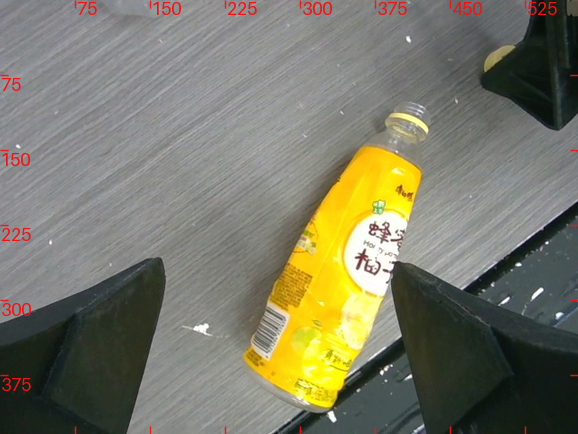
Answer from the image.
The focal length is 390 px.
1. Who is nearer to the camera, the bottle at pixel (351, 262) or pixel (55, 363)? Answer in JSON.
{"value": "pixel (55, 363)"}
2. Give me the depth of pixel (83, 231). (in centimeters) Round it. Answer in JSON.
{"value_cm": 28}
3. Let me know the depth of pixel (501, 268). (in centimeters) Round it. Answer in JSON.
{"value_cm": 32}
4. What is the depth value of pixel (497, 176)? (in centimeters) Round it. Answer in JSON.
{"value_cm": 32}
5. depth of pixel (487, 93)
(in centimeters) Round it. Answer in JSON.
{"value_cm": 32}
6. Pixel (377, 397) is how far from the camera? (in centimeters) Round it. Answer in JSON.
{"value_cm": 31}
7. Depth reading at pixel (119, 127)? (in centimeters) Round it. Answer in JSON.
{"value_cm": 29}
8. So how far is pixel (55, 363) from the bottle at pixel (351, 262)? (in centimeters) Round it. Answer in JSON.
{"value_cm": 19}
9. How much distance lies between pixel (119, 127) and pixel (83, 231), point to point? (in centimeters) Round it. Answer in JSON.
{"value_cm": 8}
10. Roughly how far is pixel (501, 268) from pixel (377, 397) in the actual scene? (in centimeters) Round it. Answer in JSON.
{"value_cm": 15}
